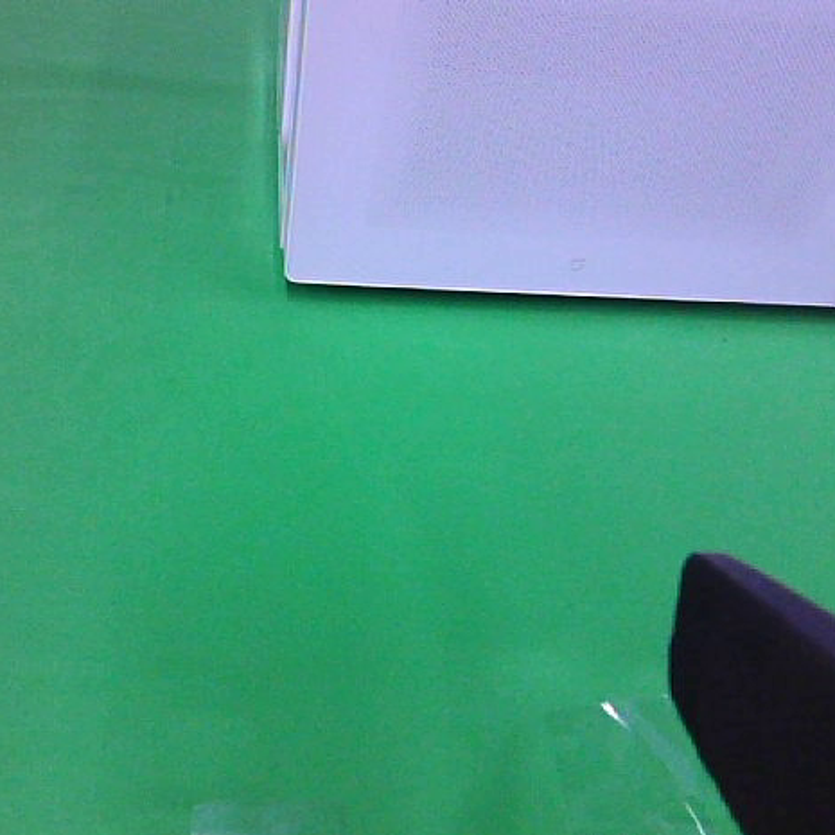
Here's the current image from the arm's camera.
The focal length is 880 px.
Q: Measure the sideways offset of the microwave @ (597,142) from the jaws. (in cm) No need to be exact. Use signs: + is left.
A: -14
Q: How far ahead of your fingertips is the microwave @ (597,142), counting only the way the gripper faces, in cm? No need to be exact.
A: 36
